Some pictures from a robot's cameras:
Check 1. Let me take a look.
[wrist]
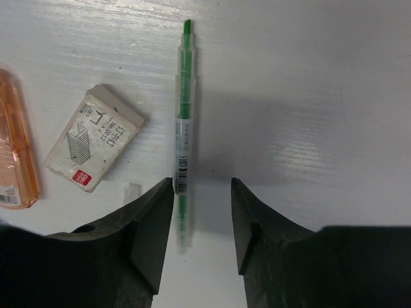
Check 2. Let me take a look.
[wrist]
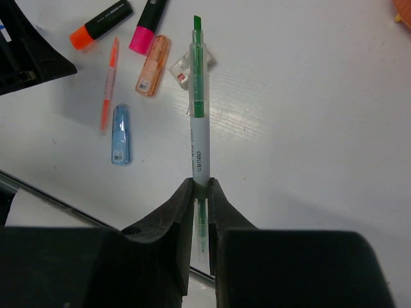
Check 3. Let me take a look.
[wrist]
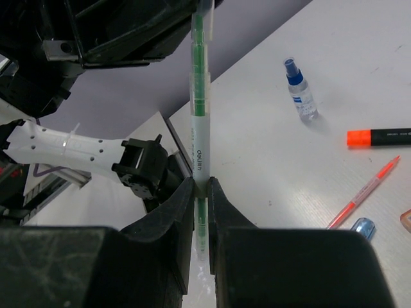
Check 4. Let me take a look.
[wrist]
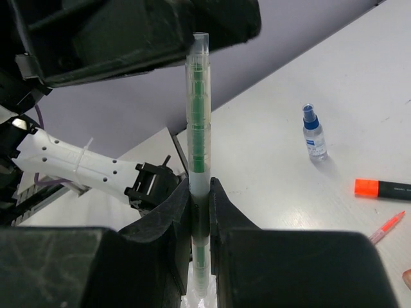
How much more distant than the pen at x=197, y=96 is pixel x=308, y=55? Depth difference is 0.562 metres.
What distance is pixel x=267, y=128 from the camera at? Approximately 0.568 metres.
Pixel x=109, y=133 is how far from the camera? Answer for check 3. Around 0.706 metres.
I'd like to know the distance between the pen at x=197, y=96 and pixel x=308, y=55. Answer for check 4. It comes to 0.662 metres.
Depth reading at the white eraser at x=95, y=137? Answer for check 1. Its depth is about 0.127 metres.
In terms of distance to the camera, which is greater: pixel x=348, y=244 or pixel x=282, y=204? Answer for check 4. Pixel x=282, y=204 is farther.
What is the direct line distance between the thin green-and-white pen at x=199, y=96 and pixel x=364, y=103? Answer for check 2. 0.240 metres or so.
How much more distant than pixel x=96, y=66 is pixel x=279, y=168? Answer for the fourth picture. Close to 0.398 metres.
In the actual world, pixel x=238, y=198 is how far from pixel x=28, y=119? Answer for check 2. Approximately 0.373 metres.
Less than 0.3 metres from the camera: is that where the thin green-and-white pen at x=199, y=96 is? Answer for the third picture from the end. yep
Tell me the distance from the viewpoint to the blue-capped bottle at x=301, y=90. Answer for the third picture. Roughly 0.398 metres from the viewpoint.
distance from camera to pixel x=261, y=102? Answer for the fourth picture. The depth is 0.629 metres.
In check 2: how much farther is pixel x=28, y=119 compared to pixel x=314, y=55 0.120 metres more distance.
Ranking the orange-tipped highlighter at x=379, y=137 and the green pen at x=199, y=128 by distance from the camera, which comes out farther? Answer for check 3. My answer is the orange-tipped highlighter.
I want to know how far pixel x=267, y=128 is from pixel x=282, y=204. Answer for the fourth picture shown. approx 0.187 metres
